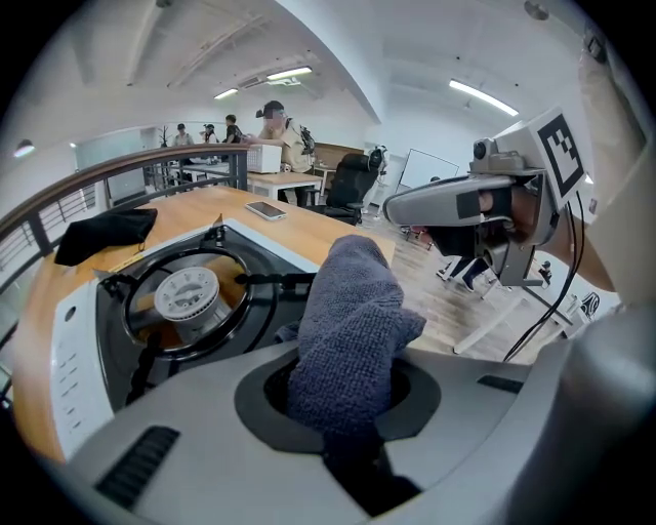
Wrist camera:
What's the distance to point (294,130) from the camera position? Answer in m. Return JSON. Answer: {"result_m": 1.292}
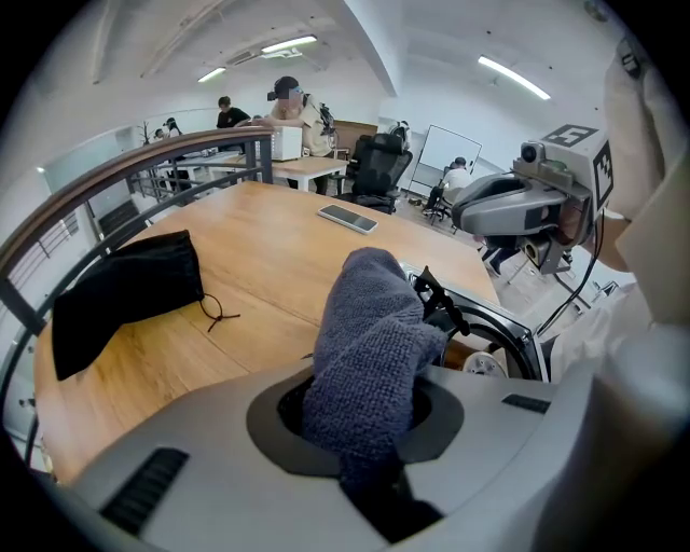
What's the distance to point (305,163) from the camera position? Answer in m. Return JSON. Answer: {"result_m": 1.101}
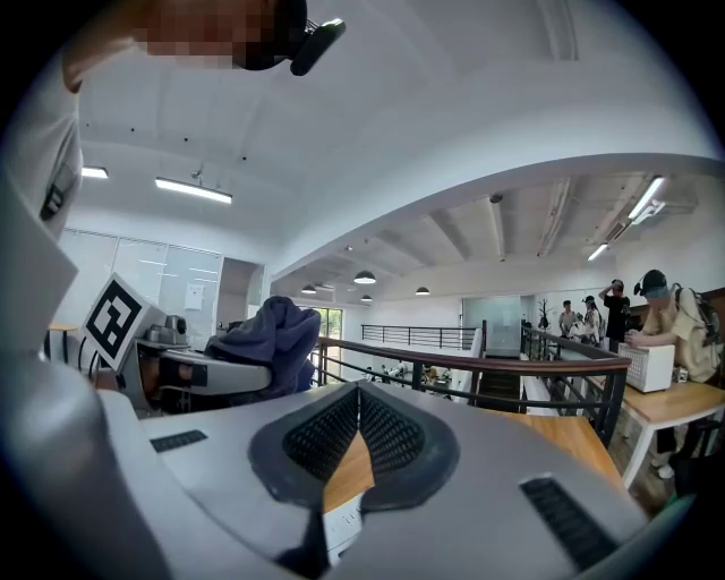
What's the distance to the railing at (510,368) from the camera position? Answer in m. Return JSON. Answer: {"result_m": 0.699}
